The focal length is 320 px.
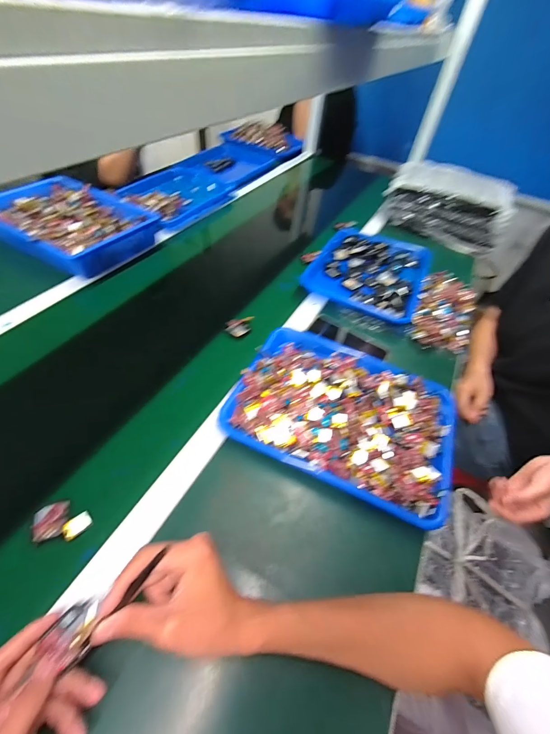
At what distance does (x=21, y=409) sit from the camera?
0.503m

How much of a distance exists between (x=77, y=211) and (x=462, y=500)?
110.5 cm

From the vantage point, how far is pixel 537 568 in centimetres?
63.3

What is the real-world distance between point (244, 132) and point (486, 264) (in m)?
1.277

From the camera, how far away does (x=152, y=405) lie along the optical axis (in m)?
0.486

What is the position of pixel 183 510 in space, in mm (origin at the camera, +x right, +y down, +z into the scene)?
(-117, 183, 405)

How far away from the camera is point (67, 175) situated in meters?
0.838

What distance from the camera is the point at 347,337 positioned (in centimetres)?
63.6

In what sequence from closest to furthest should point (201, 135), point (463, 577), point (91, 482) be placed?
point (91, 482), point (463, 577), point (201, 135)

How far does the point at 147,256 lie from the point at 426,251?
695 millimetres

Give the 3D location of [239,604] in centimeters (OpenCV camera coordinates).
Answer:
(-3.2, 21.3, 28.5)

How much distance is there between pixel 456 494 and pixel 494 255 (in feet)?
4.438

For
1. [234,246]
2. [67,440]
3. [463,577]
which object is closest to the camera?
[67,440]

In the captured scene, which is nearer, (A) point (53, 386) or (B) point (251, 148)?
(A) point (53, 386)

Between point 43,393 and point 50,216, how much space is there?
45.2 centimetres

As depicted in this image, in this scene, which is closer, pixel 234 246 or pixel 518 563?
pixel 518 563

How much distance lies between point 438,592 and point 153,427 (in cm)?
59.9

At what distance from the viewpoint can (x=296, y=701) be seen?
0.368 m

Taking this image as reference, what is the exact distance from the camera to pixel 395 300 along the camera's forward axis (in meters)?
0.691

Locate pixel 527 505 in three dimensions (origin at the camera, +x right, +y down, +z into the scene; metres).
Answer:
(0.374, 0.205, 0.471)

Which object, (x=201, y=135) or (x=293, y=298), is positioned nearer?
(x=293, y=298)

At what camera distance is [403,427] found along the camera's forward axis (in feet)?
1.587

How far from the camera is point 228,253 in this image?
94.5cm
